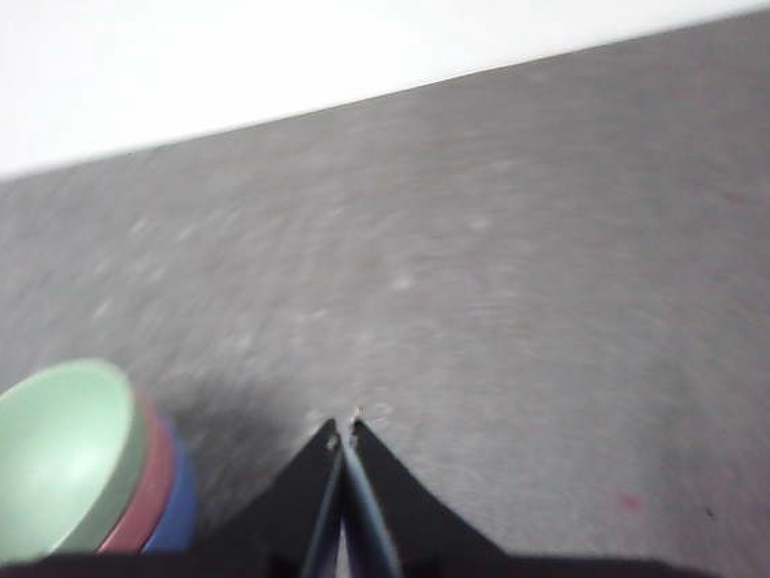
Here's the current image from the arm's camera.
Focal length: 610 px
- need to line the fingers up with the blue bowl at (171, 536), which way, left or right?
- Left
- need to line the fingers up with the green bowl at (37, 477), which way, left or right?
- Left
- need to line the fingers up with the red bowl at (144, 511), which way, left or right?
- Left
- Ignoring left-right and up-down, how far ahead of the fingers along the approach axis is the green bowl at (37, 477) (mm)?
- Approx. 232 millimeters
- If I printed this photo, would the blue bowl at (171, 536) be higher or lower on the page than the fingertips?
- Lower
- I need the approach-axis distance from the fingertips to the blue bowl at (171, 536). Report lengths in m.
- Approx. 0.173 meters
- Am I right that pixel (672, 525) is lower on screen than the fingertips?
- Yes
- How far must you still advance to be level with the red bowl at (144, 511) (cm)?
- Approx. 15.5 centimeters
